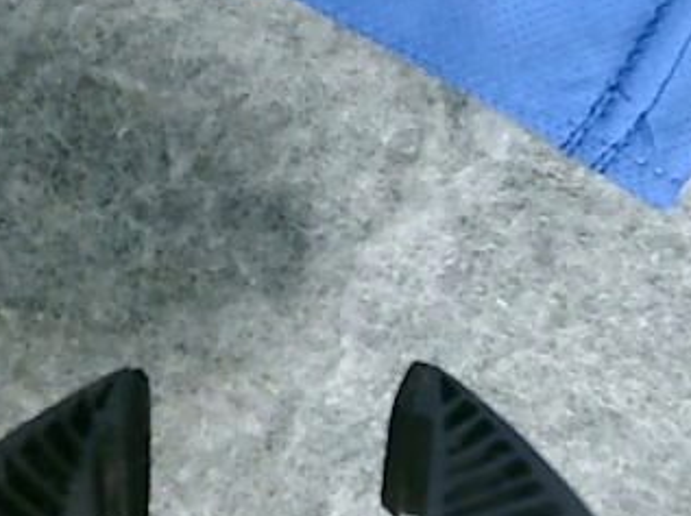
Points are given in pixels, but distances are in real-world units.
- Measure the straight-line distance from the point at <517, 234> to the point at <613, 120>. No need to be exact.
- 0.02 metres
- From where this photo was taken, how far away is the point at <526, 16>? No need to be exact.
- The point at <526, 16> sits about 0.16 metres away.
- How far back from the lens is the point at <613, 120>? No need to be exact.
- Maybe 0.16 metres.
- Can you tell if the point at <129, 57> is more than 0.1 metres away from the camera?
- yes
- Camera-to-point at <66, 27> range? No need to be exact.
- The camera is 0.15 metres from the point at <66, 27>.
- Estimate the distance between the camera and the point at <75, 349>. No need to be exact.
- The point at <75, 349> sits about 0.15 metres away.
